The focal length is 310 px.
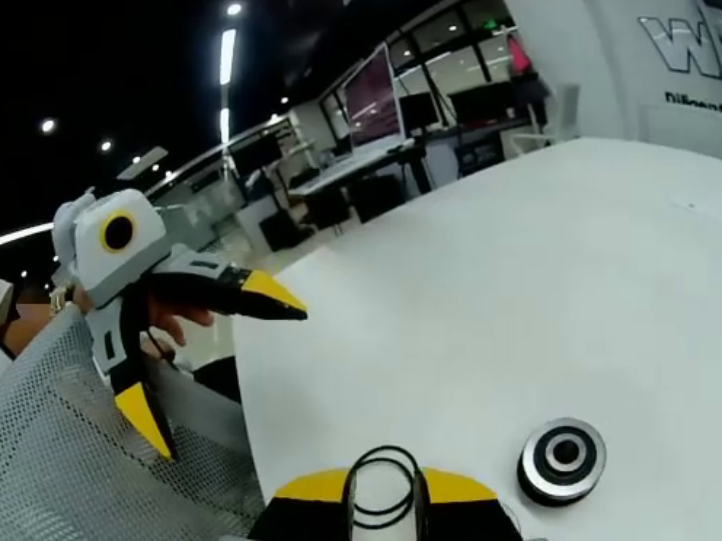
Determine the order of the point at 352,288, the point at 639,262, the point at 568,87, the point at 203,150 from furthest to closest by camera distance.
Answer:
the point at 203,150, the point at 568,87, the point at 352,288, the point at 639,262

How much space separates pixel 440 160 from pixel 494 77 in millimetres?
1946

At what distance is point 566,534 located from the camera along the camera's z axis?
72mm

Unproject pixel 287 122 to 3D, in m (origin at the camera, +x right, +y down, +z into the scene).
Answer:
(-1.332, -2.678, 4.969)

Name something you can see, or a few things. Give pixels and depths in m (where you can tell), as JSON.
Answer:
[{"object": "rings", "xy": [383, 485]}, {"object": "wheel", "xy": [561, 458], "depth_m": 0.093}]

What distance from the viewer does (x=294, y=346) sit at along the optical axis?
297 millimetres

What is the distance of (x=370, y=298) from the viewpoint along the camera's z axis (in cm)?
32.1

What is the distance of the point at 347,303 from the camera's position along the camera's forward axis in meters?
0.33

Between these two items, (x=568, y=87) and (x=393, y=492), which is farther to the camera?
(x=568, y=87)

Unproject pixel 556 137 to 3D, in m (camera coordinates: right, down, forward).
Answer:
(1.194, -0.903, 1.533)

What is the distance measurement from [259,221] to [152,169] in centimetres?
280.6

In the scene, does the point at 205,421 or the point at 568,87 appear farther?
the point at 568,87

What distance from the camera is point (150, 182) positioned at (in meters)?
4.44

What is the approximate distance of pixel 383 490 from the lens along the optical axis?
0.436 ft

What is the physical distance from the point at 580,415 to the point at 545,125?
7.782 ft

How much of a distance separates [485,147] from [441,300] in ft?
6.92

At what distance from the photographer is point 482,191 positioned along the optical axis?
52.1 centimetres

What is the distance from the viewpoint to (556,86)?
1.63 meters
